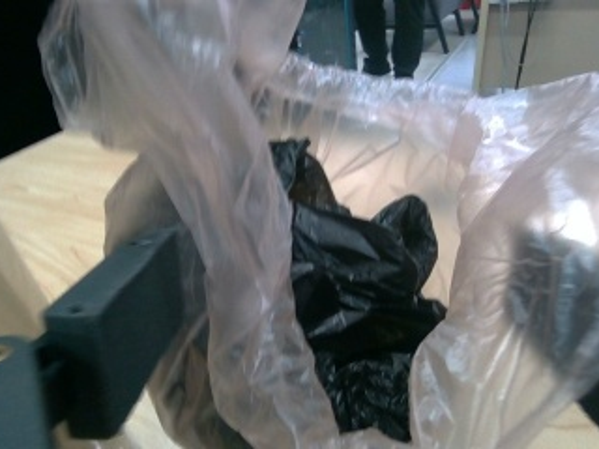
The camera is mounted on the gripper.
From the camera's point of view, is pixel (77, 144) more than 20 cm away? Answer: yes
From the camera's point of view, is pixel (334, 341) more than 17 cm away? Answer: no
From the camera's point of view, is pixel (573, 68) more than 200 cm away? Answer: no
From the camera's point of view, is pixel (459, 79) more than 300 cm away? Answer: no
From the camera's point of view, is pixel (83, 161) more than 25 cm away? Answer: yes
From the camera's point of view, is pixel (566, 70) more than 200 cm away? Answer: no
